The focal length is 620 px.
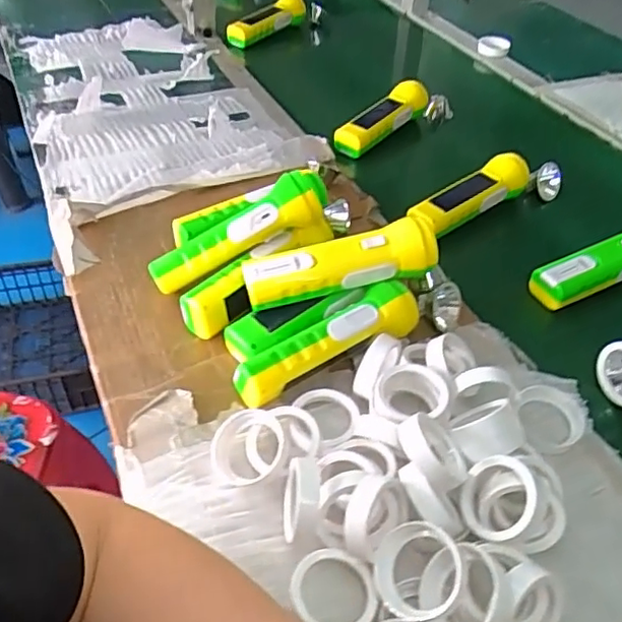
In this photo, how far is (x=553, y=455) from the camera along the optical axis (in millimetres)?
448

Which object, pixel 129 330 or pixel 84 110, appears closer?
pixel 129 330

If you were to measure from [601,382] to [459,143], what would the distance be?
59.4 cm

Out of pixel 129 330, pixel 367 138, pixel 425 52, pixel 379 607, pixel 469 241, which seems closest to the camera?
pixel 379 607

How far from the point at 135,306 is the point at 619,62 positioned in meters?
0.694

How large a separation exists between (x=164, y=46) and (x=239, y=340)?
0.533m

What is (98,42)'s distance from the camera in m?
0.839

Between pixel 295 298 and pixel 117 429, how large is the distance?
6.70 inches

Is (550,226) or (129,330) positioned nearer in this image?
(129,330)

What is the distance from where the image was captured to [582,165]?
732 mm

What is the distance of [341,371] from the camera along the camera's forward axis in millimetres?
507

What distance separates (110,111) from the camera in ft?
2.476

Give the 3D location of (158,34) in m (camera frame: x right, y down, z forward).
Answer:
(-0.208, -0.377, 0.839)

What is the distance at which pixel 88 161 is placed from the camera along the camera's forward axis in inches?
27.48

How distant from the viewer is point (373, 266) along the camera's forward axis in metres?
0.495

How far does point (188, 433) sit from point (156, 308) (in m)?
0.147

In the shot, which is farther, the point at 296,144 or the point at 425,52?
the point at 425,52

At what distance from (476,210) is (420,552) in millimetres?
359

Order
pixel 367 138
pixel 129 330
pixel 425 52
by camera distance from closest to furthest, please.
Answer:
1. pixel 129 330
2. pixel 367 138
3. pixel 425 52

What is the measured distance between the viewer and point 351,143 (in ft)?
2.303

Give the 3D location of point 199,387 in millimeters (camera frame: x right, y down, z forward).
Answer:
(-89, 61, 494)

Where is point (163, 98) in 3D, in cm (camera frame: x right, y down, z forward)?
(-18.9, -27.2, 78.7)

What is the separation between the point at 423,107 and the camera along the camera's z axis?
73.9cm
